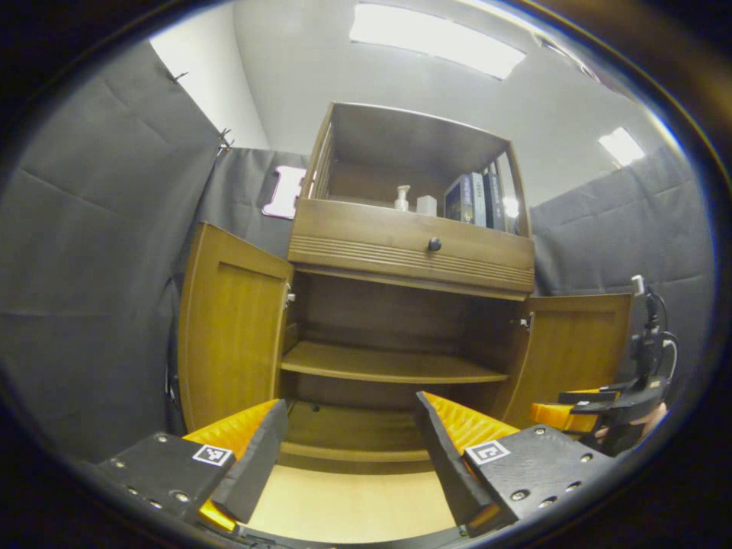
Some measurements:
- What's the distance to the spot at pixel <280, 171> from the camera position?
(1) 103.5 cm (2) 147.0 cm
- (1)
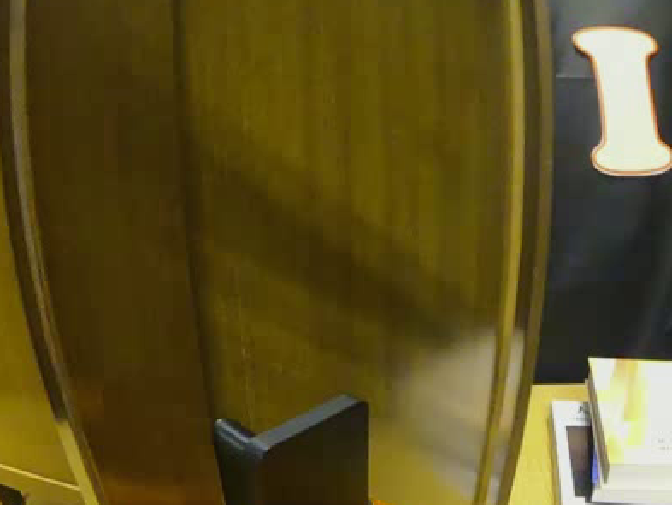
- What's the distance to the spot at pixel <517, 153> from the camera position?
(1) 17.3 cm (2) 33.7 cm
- (1)
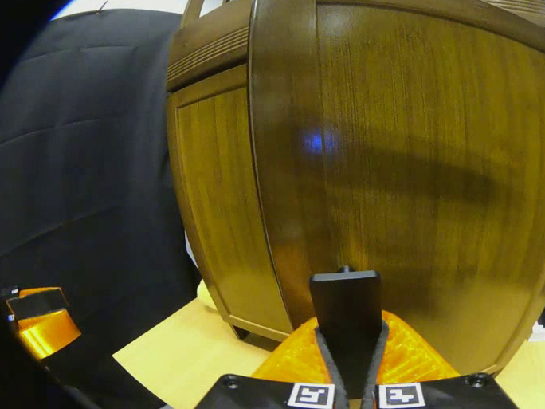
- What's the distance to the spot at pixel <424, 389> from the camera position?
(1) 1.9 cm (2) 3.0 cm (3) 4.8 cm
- (3)
